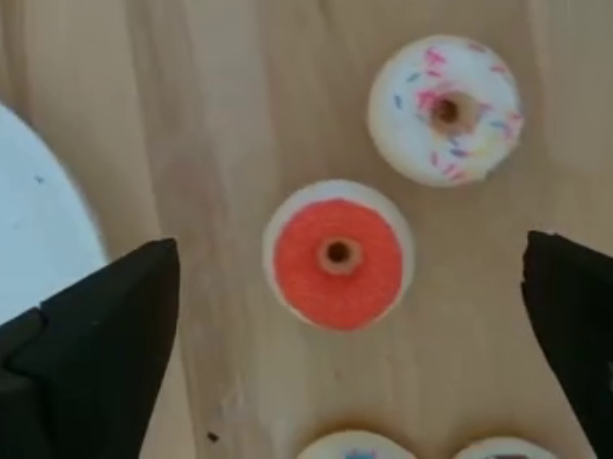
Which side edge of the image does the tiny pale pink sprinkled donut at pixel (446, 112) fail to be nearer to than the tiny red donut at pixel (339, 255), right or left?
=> left
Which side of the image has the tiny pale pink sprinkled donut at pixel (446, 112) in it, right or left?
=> right
